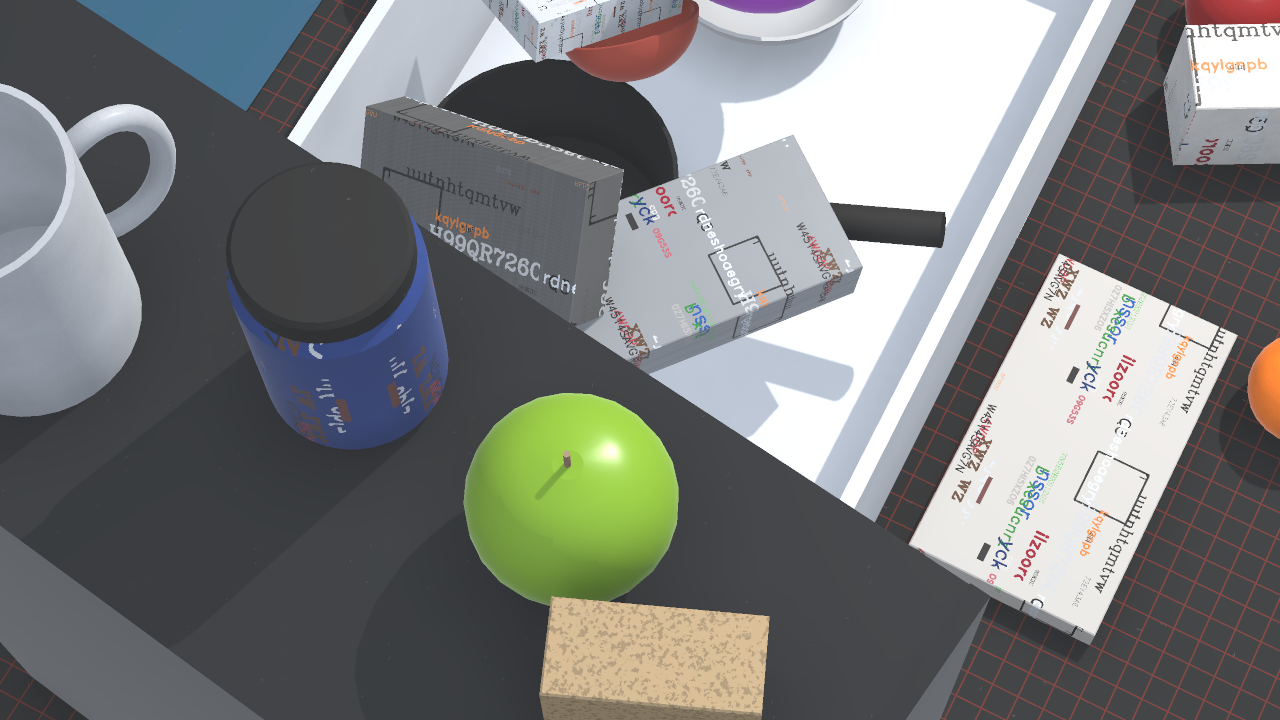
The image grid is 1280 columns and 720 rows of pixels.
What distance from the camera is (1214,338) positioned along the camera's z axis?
148.4cm

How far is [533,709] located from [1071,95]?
728 mm

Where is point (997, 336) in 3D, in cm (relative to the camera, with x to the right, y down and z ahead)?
(23.3, -1.5, 150.8)

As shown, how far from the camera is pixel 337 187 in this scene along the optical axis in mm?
815

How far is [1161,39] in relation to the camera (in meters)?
1.598

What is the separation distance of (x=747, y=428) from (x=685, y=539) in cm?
60.5

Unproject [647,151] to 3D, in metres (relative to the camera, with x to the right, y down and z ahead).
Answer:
(0.005, -0.137, 1.517)

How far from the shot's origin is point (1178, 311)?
1.492 m

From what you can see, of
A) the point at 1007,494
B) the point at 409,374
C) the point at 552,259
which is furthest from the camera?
the point at 1007,494

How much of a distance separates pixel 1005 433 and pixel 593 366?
0.605 m

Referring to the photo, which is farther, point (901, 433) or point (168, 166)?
point (901, 433)

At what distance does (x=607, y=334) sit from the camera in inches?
53.56

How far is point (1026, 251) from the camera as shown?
1533mm

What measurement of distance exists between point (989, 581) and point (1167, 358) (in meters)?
0.193

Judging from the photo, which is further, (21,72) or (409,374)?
(21,72)

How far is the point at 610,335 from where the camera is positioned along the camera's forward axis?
4.463 feet

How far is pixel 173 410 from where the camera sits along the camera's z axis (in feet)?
2.962
